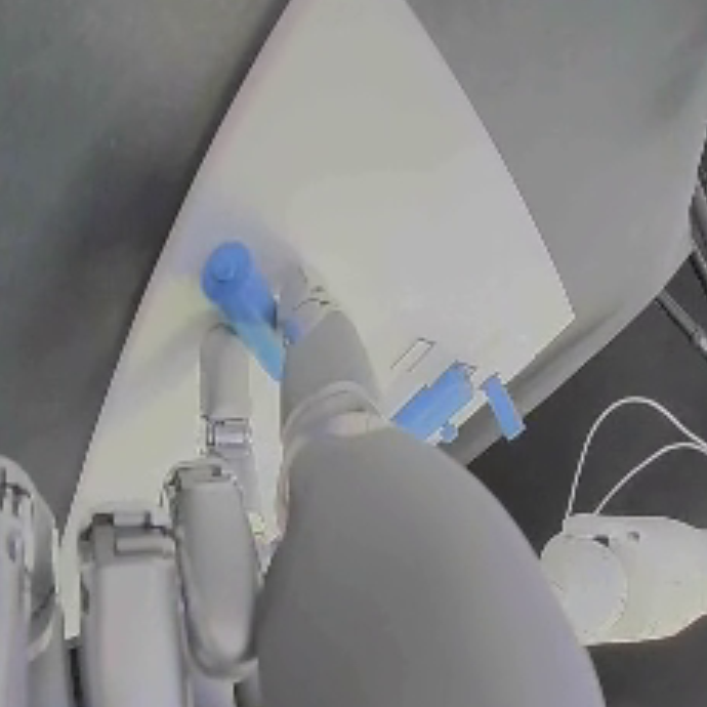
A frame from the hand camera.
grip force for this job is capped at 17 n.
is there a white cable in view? yes, a thin white cable loops on the right side.
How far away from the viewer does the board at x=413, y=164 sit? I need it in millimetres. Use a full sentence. From the viewpoint of this photo, the board at x=413, y=164 is 126 mm away.
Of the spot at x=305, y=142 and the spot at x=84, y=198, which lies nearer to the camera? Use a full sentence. In the depth comparison of the spot at x=305, y=142 and the spot at x=84, y=198, the closer one is the spot at x=84, y=198.
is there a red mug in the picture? no, there's no red mug here.
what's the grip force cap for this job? 17 n
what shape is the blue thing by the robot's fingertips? roughly cylindrical
